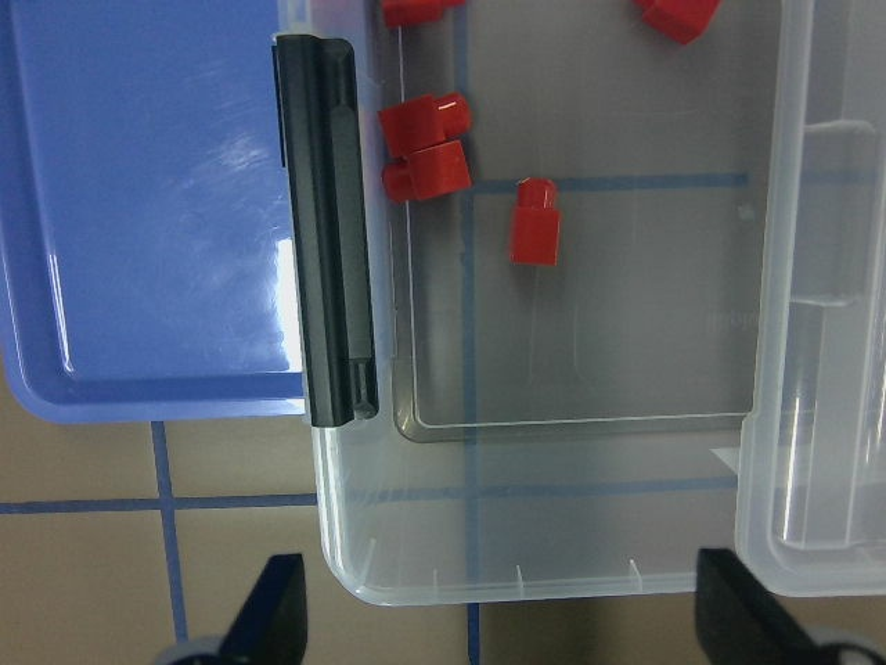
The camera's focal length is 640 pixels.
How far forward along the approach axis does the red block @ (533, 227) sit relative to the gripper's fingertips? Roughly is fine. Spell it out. Twenty-eight centimetres
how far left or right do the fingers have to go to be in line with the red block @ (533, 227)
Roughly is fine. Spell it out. Four centimetres right
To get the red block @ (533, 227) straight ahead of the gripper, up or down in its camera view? Up
